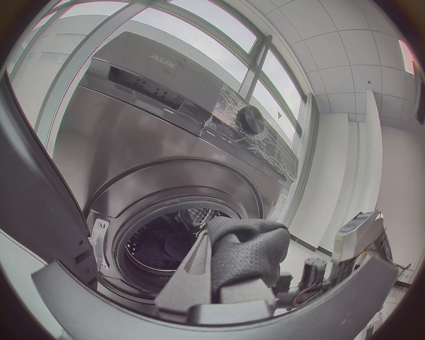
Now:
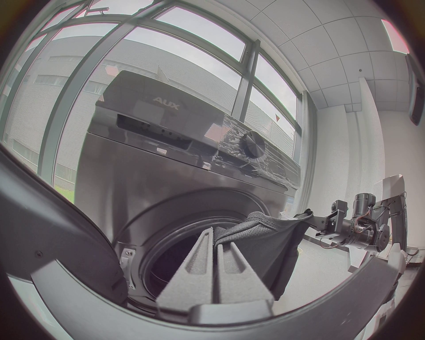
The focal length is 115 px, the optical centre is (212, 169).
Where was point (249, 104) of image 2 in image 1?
[252, 99]
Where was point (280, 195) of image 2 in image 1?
[275, 184]
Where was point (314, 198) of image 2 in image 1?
[306, 199]
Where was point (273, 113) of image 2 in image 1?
[275, 110]
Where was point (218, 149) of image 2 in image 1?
[212, 115]
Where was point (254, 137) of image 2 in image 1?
[254, 112]
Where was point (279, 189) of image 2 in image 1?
[275, 176]
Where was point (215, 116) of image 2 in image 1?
[213, 83]
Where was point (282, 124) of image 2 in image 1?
[283, 124]
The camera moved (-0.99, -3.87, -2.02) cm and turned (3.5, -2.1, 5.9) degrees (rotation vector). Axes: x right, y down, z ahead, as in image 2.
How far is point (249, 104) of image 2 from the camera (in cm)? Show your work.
In image 1: (252, 99)
Lens distortion: too large to triangulate
Estimated depth ≈ 122.1 cm
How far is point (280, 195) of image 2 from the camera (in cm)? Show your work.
In image 1: (275, 184)
Lens distortion: too large to triangulate
Estimated depth ≈ 30.6 cm
